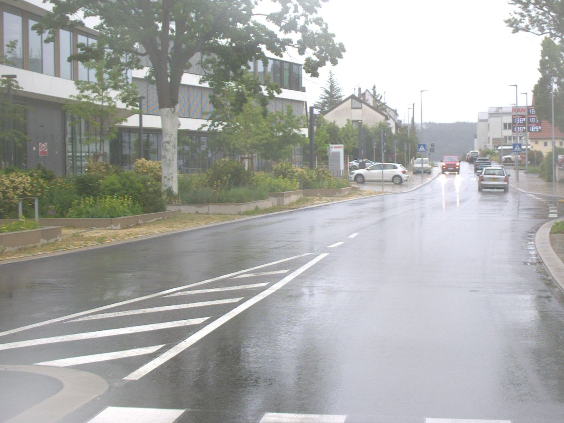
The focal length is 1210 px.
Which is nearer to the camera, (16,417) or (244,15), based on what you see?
(16,417)

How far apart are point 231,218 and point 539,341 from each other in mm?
19024

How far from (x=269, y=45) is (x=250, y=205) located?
681 cm

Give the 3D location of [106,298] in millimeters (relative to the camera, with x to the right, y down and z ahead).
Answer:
(-1889, 927, 13058)

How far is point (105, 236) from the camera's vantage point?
75.5 ft

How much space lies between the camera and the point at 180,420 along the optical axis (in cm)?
710

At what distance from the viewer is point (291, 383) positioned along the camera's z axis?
27.1ft

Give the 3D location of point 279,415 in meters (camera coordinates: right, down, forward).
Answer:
(-0.02, 1.22, 7.30)

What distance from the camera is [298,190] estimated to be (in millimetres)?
46248

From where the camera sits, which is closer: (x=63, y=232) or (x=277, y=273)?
(x=277, y=273)

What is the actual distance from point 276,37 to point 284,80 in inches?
114

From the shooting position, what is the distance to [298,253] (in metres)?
19.7

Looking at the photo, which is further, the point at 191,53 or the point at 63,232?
the point at 191,53

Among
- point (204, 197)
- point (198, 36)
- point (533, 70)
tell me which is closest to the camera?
point (533, 70)

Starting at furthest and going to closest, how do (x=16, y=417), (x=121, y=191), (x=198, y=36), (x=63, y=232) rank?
(x=198, y=36) → (x=121, y=191) → (x=63, y=232) → (x=16, y=417)

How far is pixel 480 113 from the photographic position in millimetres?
11983

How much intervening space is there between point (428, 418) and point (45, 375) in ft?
9.01

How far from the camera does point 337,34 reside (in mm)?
40720

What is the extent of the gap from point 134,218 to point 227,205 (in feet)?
26.4

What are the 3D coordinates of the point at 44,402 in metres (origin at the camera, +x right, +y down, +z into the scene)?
(-1.46, 1.17, 7.46)

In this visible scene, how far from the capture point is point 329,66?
41.6m

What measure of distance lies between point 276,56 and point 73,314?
28.7 m

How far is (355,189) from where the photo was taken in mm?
56262
